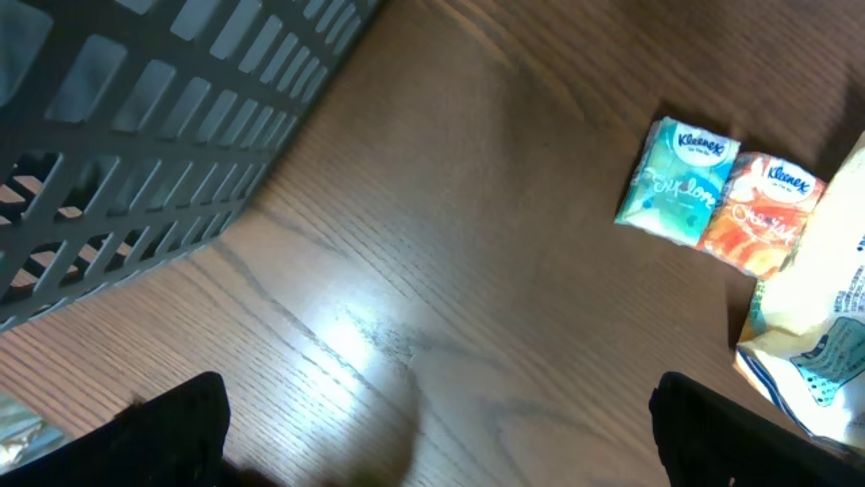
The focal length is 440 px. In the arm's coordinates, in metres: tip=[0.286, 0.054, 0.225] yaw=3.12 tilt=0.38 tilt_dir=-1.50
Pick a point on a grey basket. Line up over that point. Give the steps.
Grey basket: at (160, 89)
Spot straight below the gripper: (445, 266)
Error right in the picture ≈ -0.098 m
Error up in the picture ≈ 0.083 m
Picture right, in the arm's axes = (cos(yaw), sin(yaw)) = (cos(3.12), sin(3.12)) = (-1.000, 0.022)
Picture up, in the arm's axes = (-sin(yaw), cos(yaw)) = (-0.022, -1.000)
Move = error right · picture right + error up · picture up = -0.098 · (-1.000, 0.022) + 0.083 · (-0.022, -1.000) = (0.096, -0.085) m
Target = tip + move = (0.286, 0.054) + (0.096, -0.085) = (0.382, -0.031) m
Length of the move = √(0.096² + (-0.085)²) = 0.128 m
Lined up before moving (within 0.02 m)? 0.128 ≥ 0.02, so no
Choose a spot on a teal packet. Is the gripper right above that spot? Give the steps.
Teal packet: at (689, 156)
Spot straight below the gripper: (445, 266)
Error right in the picture ≈ 0.158 m
Error up in the picture ≈ 0.077 m
Picture right, in the arm's axes = (cos(yaw), sin(yaw)) = (cos(3.12), sin(3.12)) = (-1.000, 0.022)
Picture up, in the arm's axes = (-sin(yaw), cos(yaw)) = (-0.022, -1.000)
Move = error right · picture right + error up · picture up = 0.158 · (-1.000, 0.022) + 0.077 · (-0.022, -1.000) = (-0.160, -0.074) m
Target = tip + move = (0.286, 0.054) + (-0.160, -0.074) = (0.126, -0.020) m
Length of the move = √((-0.160)² + (-0.074)²) = 0.176 m
Lined up (within 0.02 m)? 0.176 ≥ 0.02, so no
